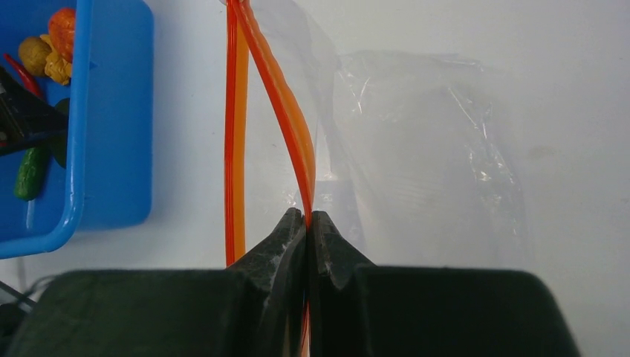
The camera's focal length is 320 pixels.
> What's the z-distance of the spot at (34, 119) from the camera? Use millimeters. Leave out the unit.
367
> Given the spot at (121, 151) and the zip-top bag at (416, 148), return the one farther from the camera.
spot at (121, 151)
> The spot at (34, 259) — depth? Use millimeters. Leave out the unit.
484
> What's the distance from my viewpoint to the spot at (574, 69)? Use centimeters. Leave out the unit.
29
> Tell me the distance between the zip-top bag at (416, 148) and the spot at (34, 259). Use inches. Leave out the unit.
23
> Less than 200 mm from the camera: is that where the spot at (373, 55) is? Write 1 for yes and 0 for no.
0
